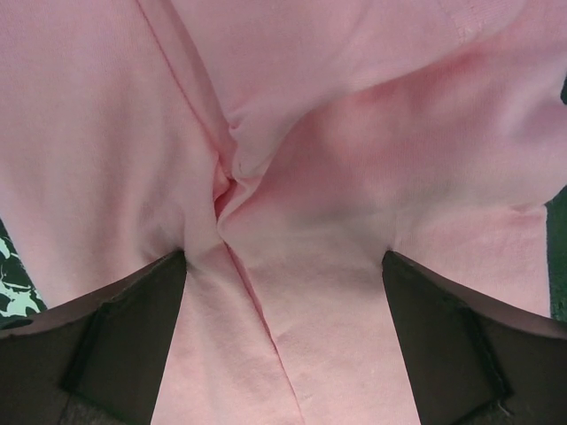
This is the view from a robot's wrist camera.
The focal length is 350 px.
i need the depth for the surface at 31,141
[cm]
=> 12.8 cm
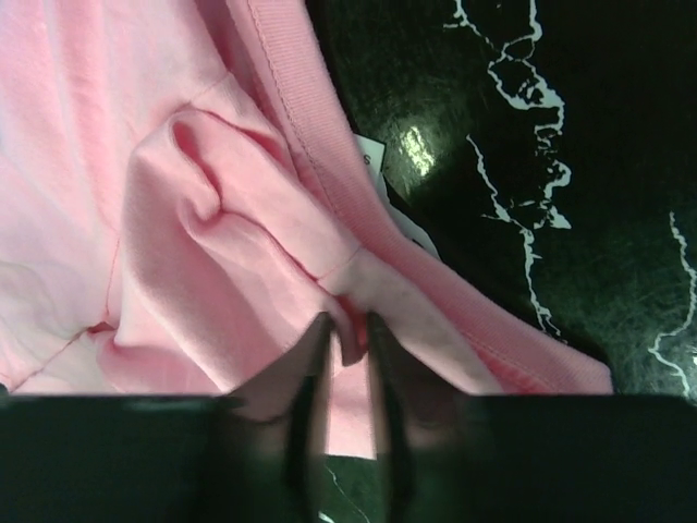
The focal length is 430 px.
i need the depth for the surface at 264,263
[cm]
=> 14.4 cm
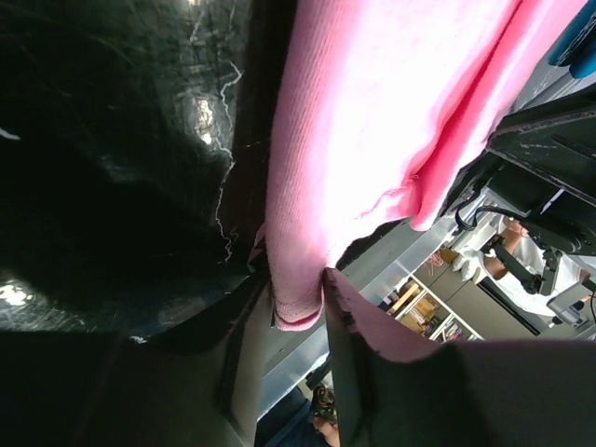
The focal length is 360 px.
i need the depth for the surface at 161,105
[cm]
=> 6.1 cm
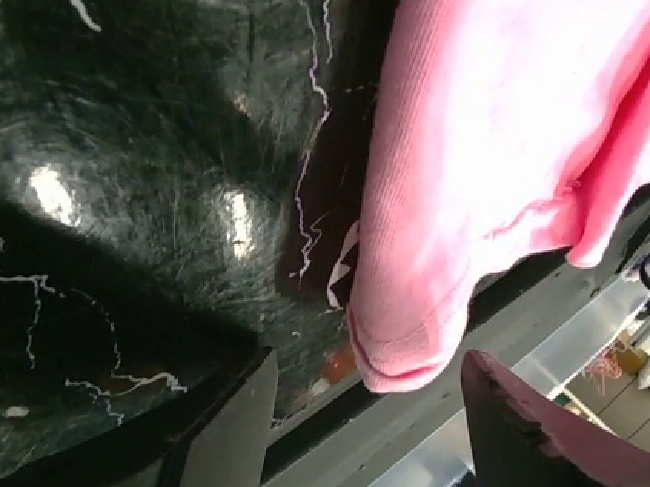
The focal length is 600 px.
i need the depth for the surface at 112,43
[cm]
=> 7.4 cm
